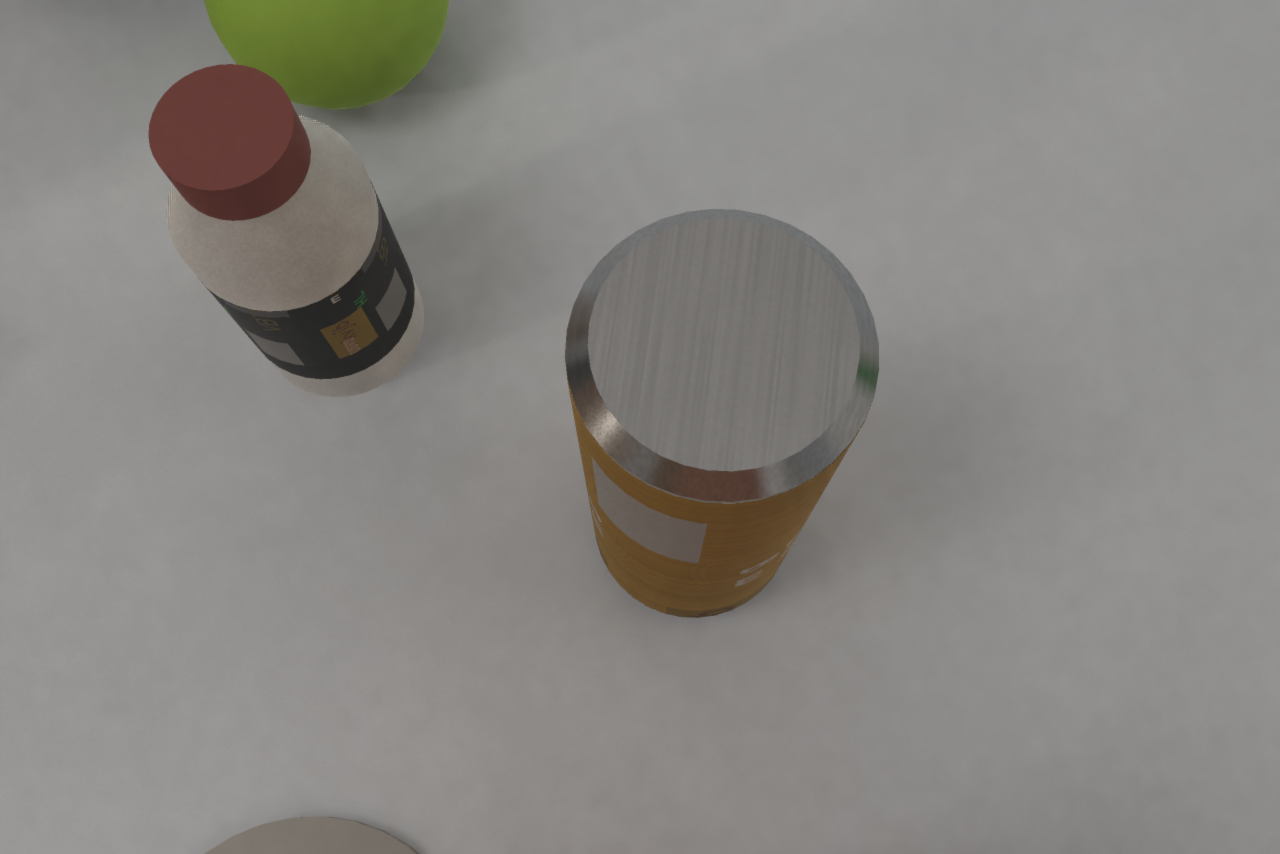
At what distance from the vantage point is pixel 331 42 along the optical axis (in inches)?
12.29

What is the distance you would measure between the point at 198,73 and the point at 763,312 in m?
0.14

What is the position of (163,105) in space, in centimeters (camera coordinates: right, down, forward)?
(-9.9, -6.7, 24.2)

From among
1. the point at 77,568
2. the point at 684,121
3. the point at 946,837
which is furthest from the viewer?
the point at 684,121

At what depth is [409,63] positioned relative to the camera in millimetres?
331

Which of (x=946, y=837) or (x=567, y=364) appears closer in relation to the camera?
(x=567, y=364)

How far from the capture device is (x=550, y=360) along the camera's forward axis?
33.4cm

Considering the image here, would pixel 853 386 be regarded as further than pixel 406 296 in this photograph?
No

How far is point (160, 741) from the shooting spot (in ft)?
0.99

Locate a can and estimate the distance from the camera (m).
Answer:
[714, 400], 0.189 m

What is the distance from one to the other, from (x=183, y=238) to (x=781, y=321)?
14.5 cm

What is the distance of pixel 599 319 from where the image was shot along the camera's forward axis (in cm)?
19.3

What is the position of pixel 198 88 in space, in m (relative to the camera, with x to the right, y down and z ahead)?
(-0.092, -0.071, 0.243)

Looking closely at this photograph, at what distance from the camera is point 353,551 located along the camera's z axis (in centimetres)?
31.7

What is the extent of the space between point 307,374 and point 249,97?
9.0cm

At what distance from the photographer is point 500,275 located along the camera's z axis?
0.34 meters

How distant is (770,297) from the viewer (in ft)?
0.64

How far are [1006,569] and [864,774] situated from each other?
6.8 cm
